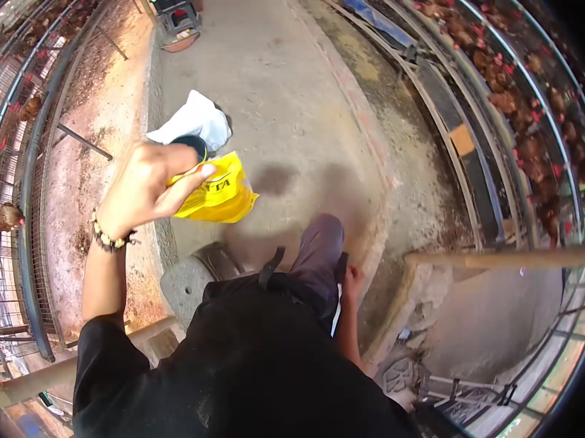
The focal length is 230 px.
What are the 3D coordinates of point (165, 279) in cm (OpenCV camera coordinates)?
(-59.2, 29.6, 91.4)

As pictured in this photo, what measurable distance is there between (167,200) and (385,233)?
1280 mm

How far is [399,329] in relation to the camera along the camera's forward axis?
1261mm

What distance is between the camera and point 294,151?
1.471 m

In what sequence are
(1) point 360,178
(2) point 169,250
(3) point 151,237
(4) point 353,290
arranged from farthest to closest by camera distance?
1. (1) point 360,178
2. (2) point 169,250
3. (3) point 151,237
4. (4) point 353,290

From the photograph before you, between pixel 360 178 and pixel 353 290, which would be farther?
pixel 360 178

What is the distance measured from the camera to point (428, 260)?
135.8 centimetres

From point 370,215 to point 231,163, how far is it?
1376 mm

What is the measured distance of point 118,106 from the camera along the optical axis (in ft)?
4.673

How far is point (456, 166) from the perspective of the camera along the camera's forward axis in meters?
1.167

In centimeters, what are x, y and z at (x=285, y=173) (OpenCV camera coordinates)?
(-4.5, -29.6, 145.6)

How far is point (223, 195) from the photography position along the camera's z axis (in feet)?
0.881

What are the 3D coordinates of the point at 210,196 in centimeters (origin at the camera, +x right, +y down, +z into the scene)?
(-9.8, -2.7, 25.7)

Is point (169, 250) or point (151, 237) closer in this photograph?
point (151, 237)

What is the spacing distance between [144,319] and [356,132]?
81.07 inches

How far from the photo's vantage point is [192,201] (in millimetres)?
262

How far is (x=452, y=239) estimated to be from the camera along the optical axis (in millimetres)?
1374

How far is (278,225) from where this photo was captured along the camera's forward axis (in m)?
1.400

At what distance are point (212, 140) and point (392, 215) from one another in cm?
121.0

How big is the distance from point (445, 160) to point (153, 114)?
233.4cm

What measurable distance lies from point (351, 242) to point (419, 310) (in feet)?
2.328

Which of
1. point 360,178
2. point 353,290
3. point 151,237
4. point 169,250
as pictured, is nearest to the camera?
point 353,290
